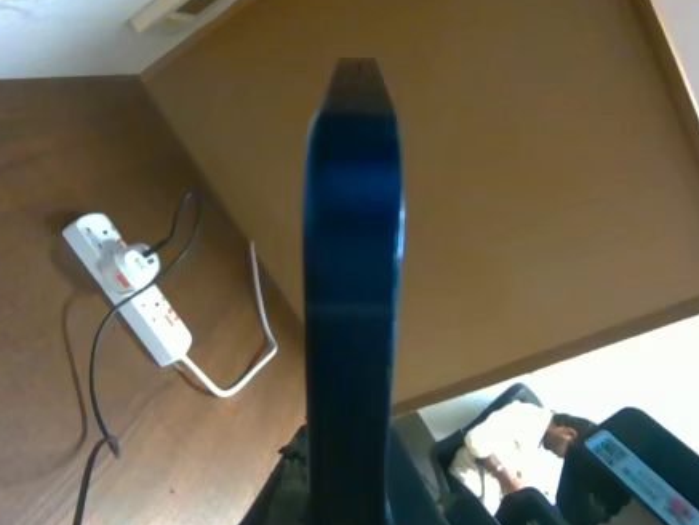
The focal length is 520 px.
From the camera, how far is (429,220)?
3.054 feet

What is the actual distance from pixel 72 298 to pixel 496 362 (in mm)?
742

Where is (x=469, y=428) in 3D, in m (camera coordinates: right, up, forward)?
(0.587, -0.809, 2.513)

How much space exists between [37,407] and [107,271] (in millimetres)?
181

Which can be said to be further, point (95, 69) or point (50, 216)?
point (95, 69)

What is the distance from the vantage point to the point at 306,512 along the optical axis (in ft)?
0.212

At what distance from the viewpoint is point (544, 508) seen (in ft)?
0.588

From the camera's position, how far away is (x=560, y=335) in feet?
3.110

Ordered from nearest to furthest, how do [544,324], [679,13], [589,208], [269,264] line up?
[589,208]
[544,324]
[269,264]
[679,13]

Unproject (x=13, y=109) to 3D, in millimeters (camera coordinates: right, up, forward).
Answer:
(-411, 187, 640)

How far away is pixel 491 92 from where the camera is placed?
84.5 centimetres

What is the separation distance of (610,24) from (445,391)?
0.702 m

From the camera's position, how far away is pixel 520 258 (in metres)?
0.917

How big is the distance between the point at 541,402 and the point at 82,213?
260.8 cm

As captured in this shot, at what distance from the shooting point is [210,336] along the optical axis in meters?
0.773

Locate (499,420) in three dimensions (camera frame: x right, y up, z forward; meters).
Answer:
(0.717, -0.751, 2.446)

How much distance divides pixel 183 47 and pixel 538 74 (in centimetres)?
61.0

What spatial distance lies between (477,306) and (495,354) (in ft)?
0.352

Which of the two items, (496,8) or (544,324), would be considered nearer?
(496,8)

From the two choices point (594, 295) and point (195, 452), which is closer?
point (195, 452)

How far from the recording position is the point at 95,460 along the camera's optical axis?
512 millimetres

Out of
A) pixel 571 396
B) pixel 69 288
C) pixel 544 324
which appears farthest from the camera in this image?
pixel 571 396

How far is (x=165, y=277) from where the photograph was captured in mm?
747
